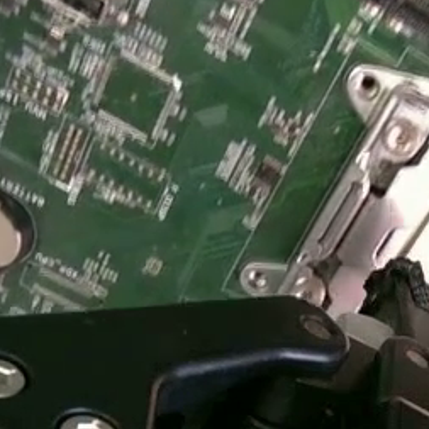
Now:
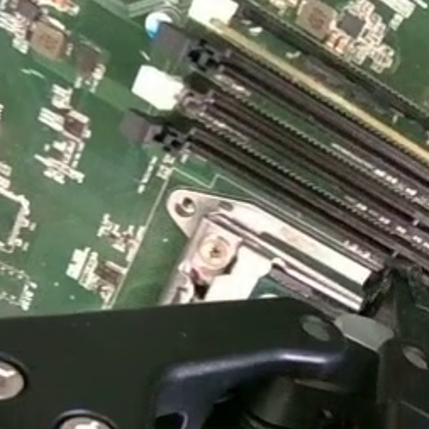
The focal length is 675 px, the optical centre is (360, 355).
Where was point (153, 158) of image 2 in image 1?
[336, 26]
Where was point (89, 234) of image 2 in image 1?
[248, 124]
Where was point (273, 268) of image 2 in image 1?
out of view
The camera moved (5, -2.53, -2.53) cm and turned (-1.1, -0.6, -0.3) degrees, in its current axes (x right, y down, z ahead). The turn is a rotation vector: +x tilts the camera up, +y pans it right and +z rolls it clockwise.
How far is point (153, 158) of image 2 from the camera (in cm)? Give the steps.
In image 1: (336, 26)
Lens distortion: small
With the camera's turn undone = (336, 26) rotated by (1.1, 0.6, 0.3) degrees = (345, 10)
Disparity in x = 345 - 153 = 192 px
Pixels from centre = 345 - 360 = -15 px
Depth = (focal length * move right - pixels from centre * move ahead) / disparity = (675 * 5 - (-15) * (-2.53)) / 192 = (3375 - 37.95) / 192 = 3337.05 / 192 = 17.4 cm
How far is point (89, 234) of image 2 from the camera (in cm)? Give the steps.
In image 1: (248, 124)
Lens distortion: small
With the camera's turn undone = (248, 124) rotated by (1.1, 0.6, 0.3) degrees = (256, 109)
Disparity in x = 256 - 89 = 167 px
Pixels from centre = 256 - 360 = -104 px
Depth = (focal length * move right - pixels from centre * move ahead) / disparity = (675 * 5 - (-104) * (-2.53)) / 167 = (3375 - 263.12) / 167 = 3111.88 / 167 = 18.6 cm
